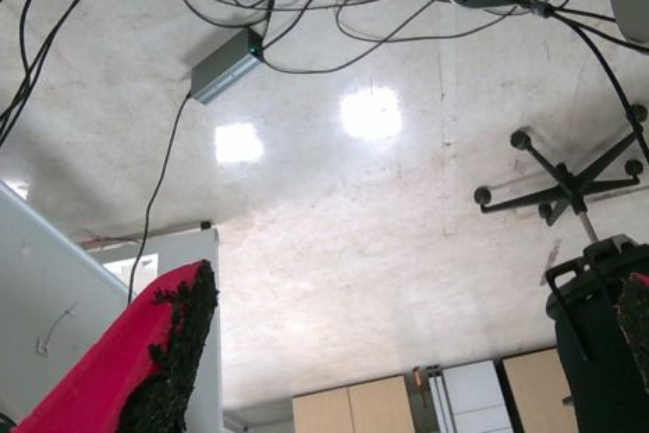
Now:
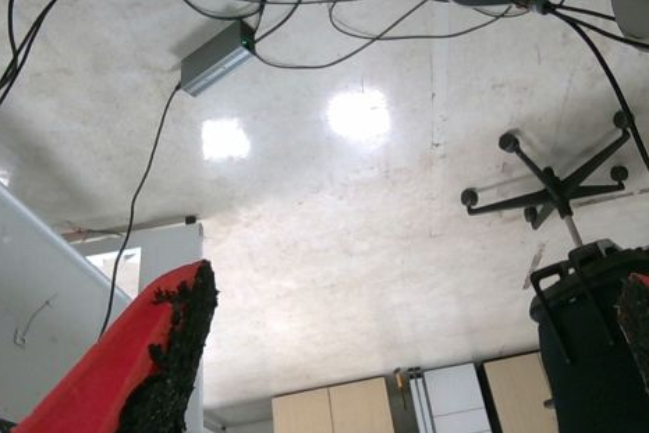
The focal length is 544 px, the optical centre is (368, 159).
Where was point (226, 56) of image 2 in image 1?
[235, 64]
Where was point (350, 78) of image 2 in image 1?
[358, 81]
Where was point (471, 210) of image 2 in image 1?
[484, 209]
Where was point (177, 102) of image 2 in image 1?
[188, 110]
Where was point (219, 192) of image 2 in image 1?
[233, 197]
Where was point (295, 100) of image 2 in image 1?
[305, 105]
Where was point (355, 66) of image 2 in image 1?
[364, 68]
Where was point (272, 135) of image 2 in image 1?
[283, 140]
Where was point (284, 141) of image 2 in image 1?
[296, 145]
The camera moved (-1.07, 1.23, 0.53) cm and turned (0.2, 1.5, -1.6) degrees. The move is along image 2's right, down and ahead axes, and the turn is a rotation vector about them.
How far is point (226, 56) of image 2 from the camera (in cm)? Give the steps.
Match in image 1: (235, 64)
Lens distortion: small
Without the rotation = (235, 64) rotated by (-0.2, -1.5, 1.6) degrees = (223, 61)
Shift in y = 61 - 56 = 5 px, too small to triangulate
Depth by eye: about 126.2 cm
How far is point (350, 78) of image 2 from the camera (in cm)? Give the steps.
Match in image 1: (358, 81)
Lens distortion: small
Without the rotation = (358, 81) rotated by (-0.2, -1.5, 1.6) degrees = (346, 82)
Shift in x = 346 - 350 = -4 px, too small to triangulate
Depth by eye: about 153.7 cm
